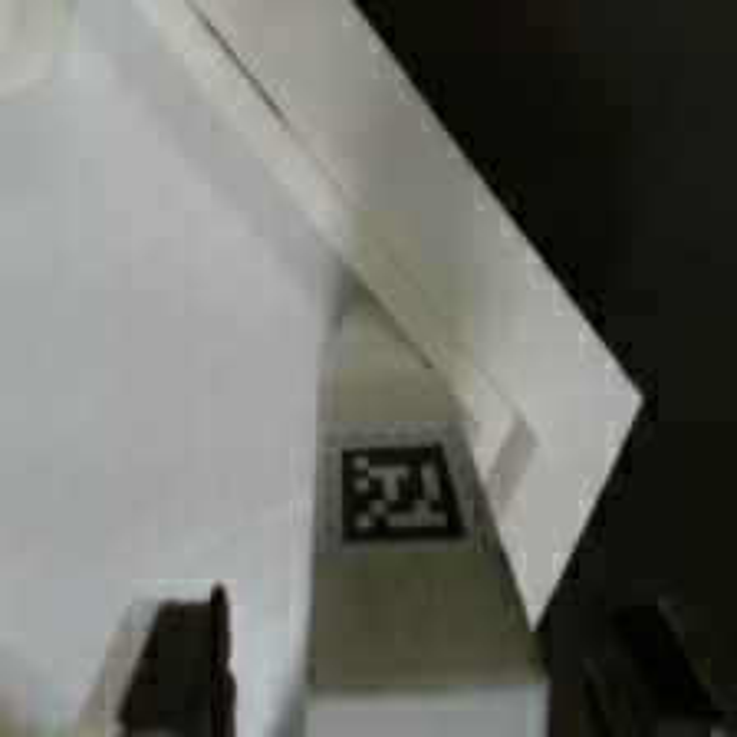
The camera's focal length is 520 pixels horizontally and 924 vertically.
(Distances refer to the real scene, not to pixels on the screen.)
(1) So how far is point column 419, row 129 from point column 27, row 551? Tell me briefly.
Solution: Just about 140 mm.
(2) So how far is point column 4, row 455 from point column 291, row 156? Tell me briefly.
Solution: Just about 106 mm.
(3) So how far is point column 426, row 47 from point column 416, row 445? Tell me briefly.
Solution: Just about 70 mm.
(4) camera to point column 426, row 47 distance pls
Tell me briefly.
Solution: Estimated at 143 mm.
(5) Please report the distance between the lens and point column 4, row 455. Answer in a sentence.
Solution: I'd say 155 mm.
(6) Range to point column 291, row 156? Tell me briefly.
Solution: Close to 119 mm.
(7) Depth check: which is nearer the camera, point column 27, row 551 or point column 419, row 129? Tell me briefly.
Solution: Closer: point column 419, row 129
